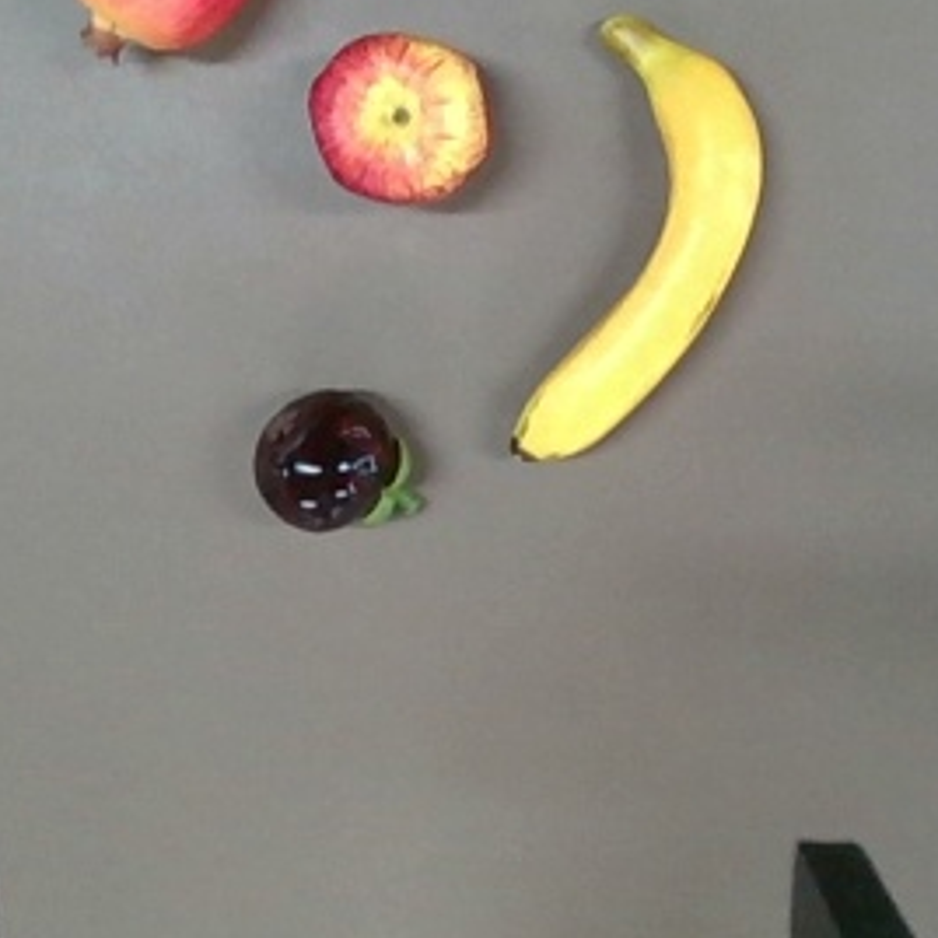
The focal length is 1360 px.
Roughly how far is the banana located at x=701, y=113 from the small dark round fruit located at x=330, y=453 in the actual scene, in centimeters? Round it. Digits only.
21
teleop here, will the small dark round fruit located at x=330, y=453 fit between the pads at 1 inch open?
no
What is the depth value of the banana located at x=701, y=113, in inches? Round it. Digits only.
22
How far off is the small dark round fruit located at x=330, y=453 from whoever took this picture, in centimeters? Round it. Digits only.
57
